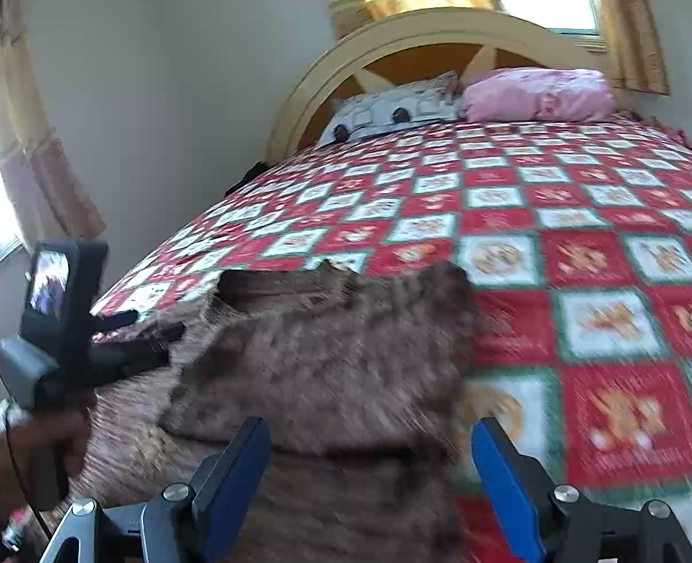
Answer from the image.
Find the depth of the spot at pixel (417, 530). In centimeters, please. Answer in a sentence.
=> In this image, the depth of the spot at pixel (417, 530) is roughly 13.1 centimeters.
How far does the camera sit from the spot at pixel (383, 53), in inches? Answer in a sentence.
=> The spot at pixel (383, 53) is at a depth of 51.9 inches.
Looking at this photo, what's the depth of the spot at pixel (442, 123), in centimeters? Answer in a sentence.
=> The spot at pixel (442, 123) is at a depth of 113.1 centimeters.
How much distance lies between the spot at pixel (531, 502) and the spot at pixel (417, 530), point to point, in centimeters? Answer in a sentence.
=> Going straight from the spot at pixel (531, 502) to the spot at pixel (417, 530) covers 9.8 centimeters.
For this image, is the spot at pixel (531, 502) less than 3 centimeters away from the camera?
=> No.
